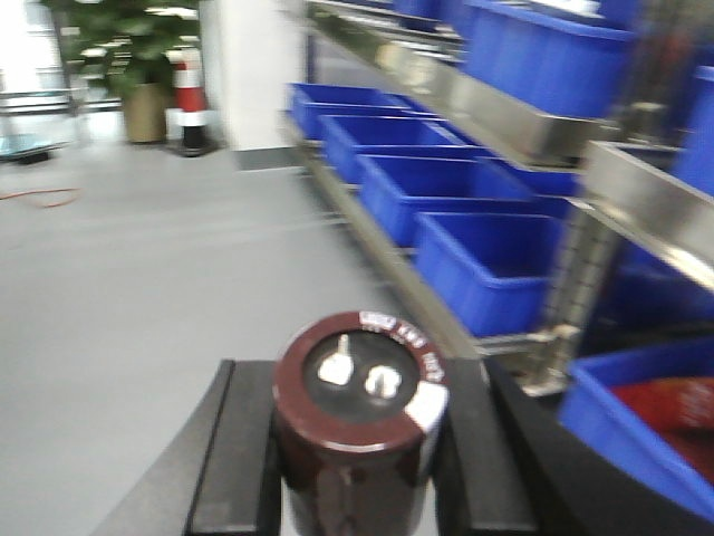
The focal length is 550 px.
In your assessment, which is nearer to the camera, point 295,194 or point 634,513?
point 634,513

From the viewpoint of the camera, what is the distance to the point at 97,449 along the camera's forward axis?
54.34 inches

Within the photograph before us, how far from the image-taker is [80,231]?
2255 millimetres

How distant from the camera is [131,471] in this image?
132.8 cm

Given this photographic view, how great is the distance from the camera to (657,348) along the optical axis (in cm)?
107.4

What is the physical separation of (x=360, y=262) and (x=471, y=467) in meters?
2.06

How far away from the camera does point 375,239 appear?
1625mm

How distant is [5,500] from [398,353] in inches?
58.99

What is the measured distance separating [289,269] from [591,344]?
1.20m

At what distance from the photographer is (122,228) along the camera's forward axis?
230.0cm

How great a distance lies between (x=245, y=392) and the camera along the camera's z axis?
0.346 ft

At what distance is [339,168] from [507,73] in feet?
3.13

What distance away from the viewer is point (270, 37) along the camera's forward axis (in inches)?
96.93

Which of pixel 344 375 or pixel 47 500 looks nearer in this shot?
pixel 344 375

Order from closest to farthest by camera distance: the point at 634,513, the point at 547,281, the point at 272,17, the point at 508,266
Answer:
the point at 634,513, the point at 547,281, the point at 508,266, the point at 272,17

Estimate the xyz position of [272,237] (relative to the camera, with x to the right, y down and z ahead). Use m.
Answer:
(-0.354, -0.058, 2.298)

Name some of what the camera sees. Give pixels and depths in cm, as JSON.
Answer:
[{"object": "cylindrical capacitor", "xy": [363, 429], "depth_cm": 9.6}]

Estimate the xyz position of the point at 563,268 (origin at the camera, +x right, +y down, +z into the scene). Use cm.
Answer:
(40.0, 3.4, 107.5)
